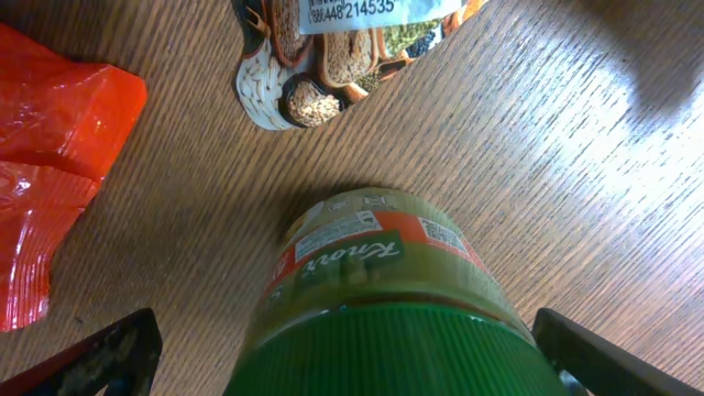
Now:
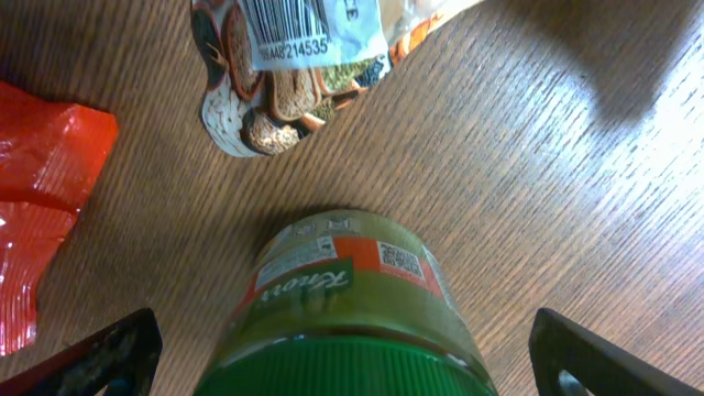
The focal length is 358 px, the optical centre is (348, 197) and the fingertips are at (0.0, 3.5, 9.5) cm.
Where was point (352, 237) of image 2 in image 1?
[392, 211]
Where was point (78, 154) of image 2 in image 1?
[106, 118]
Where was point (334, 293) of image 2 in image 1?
[388, 262]
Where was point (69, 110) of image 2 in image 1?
[100, 70]
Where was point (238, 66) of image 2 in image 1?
[281, 31]
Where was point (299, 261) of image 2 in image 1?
[342, 233]
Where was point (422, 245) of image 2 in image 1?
[455, 226]
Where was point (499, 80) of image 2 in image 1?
[540, 61]
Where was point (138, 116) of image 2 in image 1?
[167, 82]
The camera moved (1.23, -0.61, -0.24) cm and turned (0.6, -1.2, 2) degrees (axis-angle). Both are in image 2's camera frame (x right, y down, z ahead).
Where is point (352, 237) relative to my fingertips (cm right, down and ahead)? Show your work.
Same point in image 1: (392, 211)
Lens distortion: small
With the camera's turn undone = (392, 211) rotated by (-0.6, 1.2, -2) degrees = (400, 213)
Parallax in x = 400 - 352 = 48 px
Pixels from centre = 400 - 348 = 52 px
Depth = (focal length · move right - pixels from centre · move ahead) / parallax = (358 · 1.23 - 52 · (-0.24)) / 48 = (440.34 - (-12.48)) / 48 = 452.82 / 48 = 9.4 cm
Right of the camera = (x - centre x) · depth / focal length = (352 - 348) · 9.4 / 358 = 0.1 cm
Down from the camera = (y - centre y) · depth / focal length = (237 - 197) · 9.4 / 358 = 1.1 cm
Offset = (right, down, depth) - fingertips = (0.1, 1.1, 9.4) - (0.0, 3.5, 9.5) = (0.1, -2.4, -0.1) cm
Between the fingers? no
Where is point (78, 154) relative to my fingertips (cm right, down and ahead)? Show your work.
Same point in image 1: (106, 118)
Lens distortion: small
With the camera's turn undone = (106, 118) rotated by (-0.6, 1.2, -2) degrees = (115, 131)
Parallax in x = 115 - 78 = 37 px
Pixels from centre = 115 - 348 = -233 px
Depth = (focal length · move right - pixels from centre · move ahead) / parallax = (358 · 1.23 - (-233) · (-0.24)) / 37 = (440.34 - 55.92) / 37 = 384.42 / 37 = 10.4 cm
Right of the camera = (x - centre x) · depth / focal length = (78 - 348) · 10.4 / 358 = -7.8 cm
Down from the camera = (y - centre y) · depth / focal length = (154 - 197) · 10.4 / 358 = -1.2 cm
Offset = (right, down, depth) - fingertips = (-7.8, -1.2, 10.4) - (0.0, 3.5, 9.5) = (-7.8, -4.7, 0.9) cm
Between the fingers? no
